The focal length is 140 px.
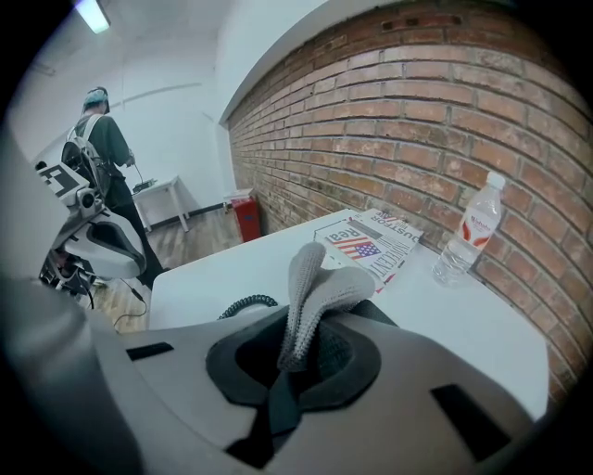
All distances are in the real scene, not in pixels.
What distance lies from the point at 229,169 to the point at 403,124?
2509 mm

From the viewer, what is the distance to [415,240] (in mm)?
269

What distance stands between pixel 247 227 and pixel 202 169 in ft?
5.315

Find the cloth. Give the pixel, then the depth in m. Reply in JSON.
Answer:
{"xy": [319, 289], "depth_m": 0.095}

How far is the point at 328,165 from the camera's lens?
51.6 cm

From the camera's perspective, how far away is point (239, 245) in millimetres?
315

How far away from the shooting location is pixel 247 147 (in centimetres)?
122.1

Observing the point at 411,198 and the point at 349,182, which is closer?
the point at 411,198

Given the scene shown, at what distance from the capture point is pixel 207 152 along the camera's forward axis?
5.953 ft

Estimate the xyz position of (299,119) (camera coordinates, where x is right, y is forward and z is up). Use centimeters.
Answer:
(0.8, 54.4, 54.9)

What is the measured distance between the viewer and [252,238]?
1.382 meters

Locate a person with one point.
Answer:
(103, 139)

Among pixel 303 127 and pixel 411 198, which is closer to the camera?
pixel 411 198

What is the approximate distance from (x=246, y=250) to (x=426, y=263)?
42.3 cm

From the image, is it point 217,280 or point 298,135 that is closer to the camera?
point 217,280

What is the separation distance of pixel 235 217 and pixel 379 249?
127.6 centimetres

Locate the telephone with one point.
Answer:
(378, 315)

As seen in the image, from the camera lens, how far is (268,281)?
23.4 cm

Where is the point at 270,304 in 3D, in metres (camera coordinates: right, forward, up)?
(-0.040, 0.186, -0.098)

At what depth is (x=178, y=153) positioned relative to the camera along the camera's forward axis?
159.1cm
